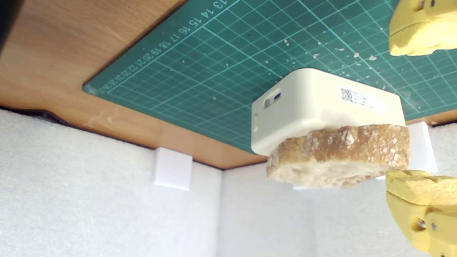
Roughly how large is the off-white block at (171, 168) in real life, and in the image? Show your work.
True size ≈ 7.1 cm
Edges: (170, 187), (174, 150)
Apparent size = sqrt((174 - 170)^2 + (187 - 150)^2) = 37 px
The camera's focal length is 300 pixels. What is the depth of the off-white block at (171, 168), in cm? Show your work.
Depth = focal length * true size / apparent size = 300 * 7.1 / 37 = 57.6 cm
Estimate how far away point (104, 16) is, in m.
0.29
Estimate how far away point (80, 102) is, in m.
0.43
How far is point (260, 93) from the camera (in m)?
0.37
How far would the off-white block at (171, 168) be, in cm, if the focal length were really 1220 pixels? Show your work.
Depth = focal length * true size / apparent size = 1220 * 7.1 / 37 = 234.1 cm
